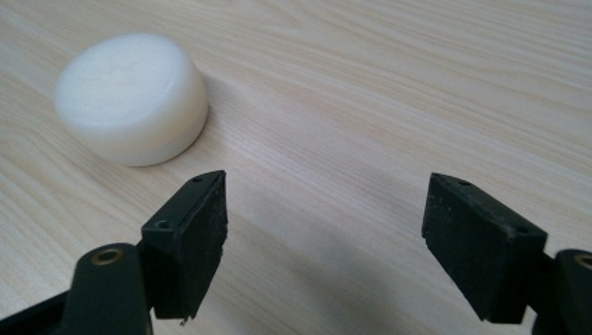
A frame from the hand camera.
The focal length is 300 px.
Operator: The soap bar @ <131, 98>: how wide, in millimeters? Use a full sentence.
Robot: The breadth of the soap bar @ <131, 98> is about 63 mm.
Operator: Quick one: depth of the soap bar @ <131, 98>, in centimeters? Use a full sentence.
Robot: The distance between the lens and the soap bar @ <131, 98> is 13.4 cm.
